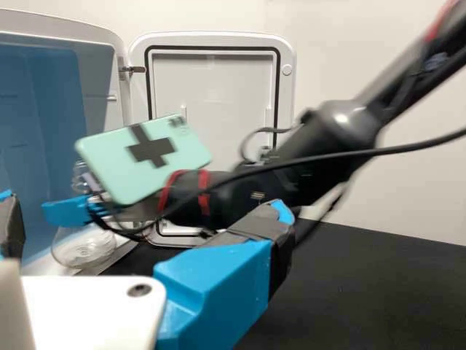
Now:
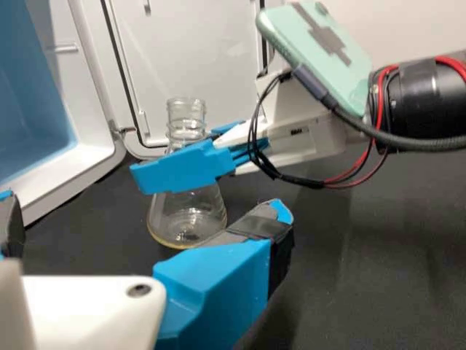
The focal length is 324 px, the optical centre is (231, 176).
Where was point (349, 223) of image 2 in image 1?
[344, 330]
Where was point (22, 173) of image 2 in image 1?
[47, 252]
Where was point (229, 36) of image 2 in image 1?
[247, 154]
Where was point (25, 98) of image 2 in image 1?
[59, 181]
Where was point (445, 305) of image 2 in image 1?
out of view
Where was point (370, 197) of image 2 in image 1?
[361, 306]
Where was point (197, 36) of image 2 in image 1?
[221, 151]
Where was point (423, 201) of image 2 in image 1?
[405, 315]
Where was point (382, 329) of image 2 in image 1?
out of view
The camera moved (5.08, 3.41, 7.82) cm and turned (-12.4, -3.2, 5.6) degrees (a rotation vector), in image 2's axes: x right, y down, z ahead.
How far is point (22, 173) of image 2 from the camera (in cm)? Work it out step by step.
In image 1: (47, 252)
Lens distortion: small
With the camera's turn undone = (47, 252) rotated by (12.4, 3.2, -5.6) degrees = (80, 195)
Disparity in x = 80 - 22 = 58 px
Pixels from centre = 80 - 231 = -151 px
Depth = (focal length × move right - pixels from centre × move ahead) / disparity = (324 × 5.08 - (-151) × 7.82) / 58 = (1645.92 - (-1180.82)) / 58 = 2826.74 / 58 = 48.7 cm
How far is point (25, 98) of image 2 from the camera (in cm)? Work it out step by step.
In image 1: (59, 181)
Lens distortion: too large to triangulate
Depth ≈ 56.4 cm
